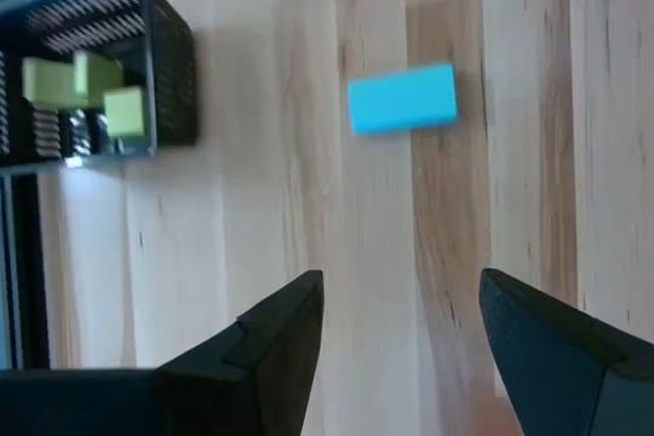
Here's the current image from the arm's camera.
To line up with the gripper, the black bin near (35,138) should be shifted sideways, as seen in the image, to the right.
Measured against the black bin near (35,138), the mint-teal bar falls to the right in the image.
